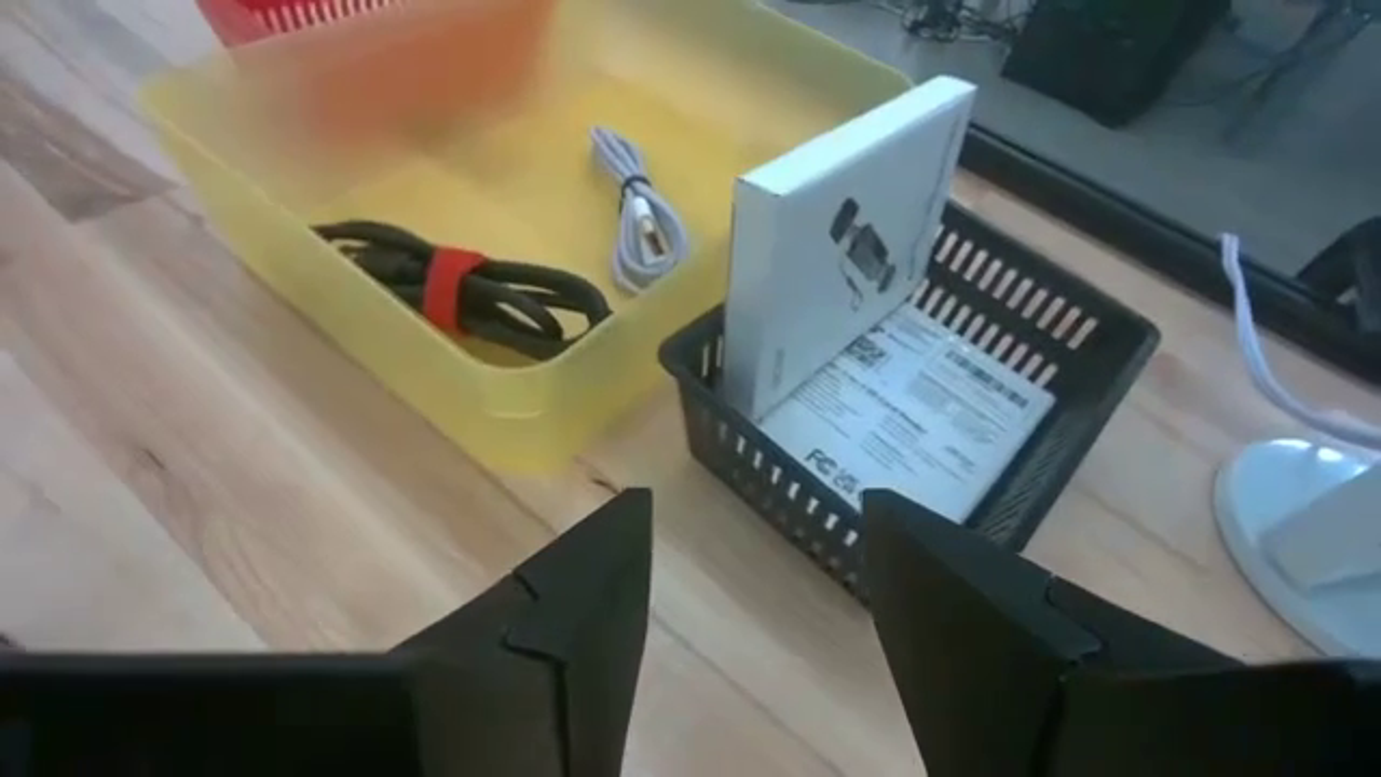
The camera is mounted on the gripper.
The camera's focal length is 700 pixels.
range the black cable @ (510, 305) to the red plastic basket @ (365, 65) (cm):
13
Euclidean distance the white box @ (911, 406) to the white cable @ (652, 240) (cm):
13
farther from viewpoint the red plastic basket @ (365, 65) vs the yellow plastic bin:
yellow plastic bin
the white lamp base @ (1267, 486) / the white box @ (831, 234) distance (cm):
21
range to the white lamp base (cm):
27
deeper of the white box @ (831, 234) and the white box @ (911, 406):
white box @ (911, 406)
